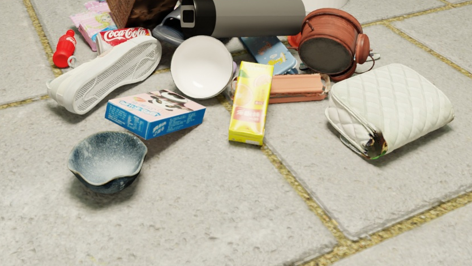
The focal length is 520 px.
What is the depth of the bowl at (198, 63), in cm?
94.5
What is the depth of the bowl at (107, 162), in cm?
74.2
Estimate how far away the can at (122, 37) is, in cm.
103.8
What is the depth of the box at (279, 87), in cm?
94.6
